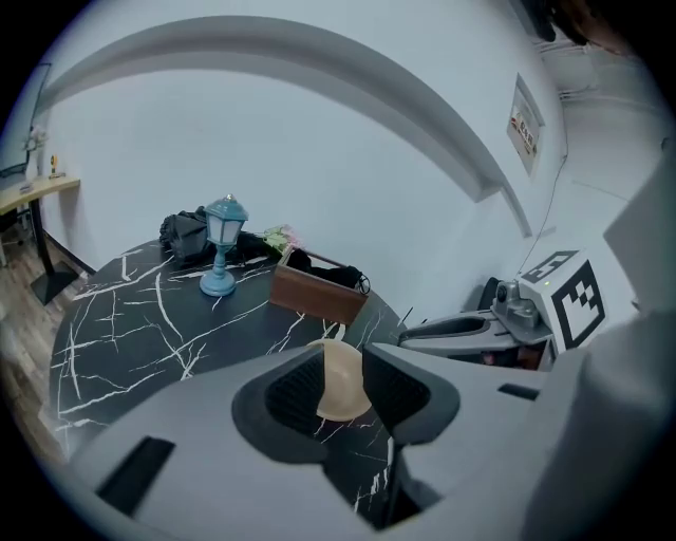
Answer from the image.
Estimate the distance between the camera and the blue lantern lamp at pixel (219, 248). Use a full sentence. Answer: The depth of the blue lantern lamp at pixel (219, 248) is 25.2cm.
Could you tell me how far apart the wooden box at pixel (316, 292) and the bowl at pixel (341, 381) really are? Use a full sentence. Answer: The segment joining the wooden box at pixel (316, 292) and the bowl at pixel (341, 381) has a length of 17.2cm.
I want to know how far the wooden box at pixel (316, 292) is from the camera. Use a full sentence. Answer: In camera coordinates, the wooden box at pixel (316, 292) has a depth of 31.9cm.
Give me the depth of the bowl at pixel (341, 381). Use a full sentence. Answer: The camera sees the bowl at pixel (341, 381) at a depth of 22.4cm.
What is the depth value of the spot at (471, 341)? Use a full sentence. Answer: Relative to the camera, the spot at (471, 341) sits at a depth of 10.4cm.
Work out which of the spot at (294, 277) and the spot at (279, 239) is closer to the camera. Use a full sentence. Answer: Between the spot at (294, 277) and the spot at (279, 239), the one that comes first in depth is the spot at (294, 277).
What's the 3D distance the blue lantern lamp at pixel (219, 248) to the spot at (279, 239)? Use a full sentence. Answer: The spot at (279, 239) lies at a distance from the blue lantern lamp at pixel (219, 248) of about 23.0cm.
